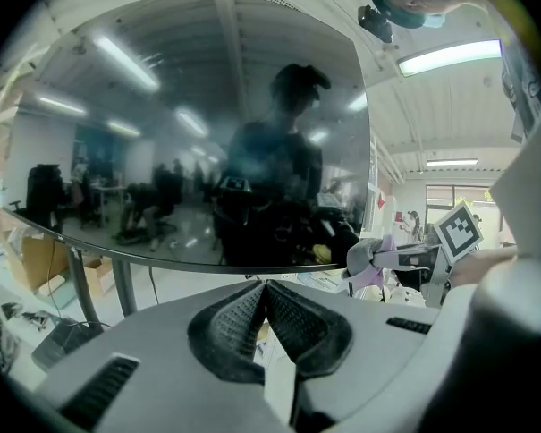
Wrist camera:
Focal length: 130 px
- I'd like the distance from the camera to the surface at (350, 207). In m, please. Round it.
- 0.26 metres.
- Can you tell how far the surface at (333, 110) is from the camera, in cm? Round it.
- 21 centimetres.
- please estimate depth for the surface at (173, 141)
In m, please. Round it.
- 0.15 metres.
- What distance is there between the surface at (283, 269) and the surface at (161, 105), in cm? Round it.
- 34 centimetres.
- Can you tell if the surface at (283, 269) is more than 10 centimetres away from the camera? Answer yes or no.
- Yes.
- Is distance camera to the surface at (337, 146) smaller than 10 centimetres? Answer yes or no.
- No.
